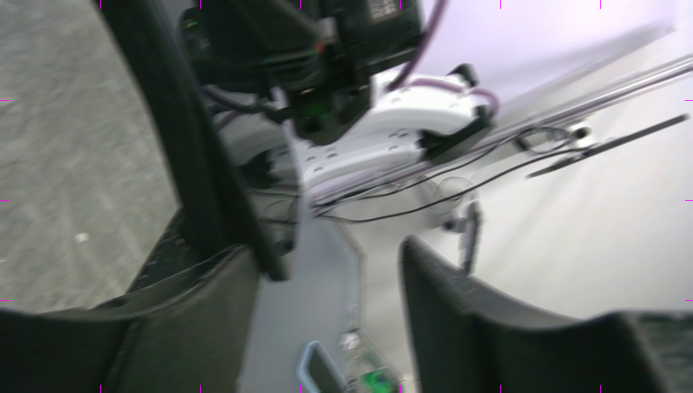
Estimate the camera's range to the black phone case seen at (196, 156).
about 10.6 cm
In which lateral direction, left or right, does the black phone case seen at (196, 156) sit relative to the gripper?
left
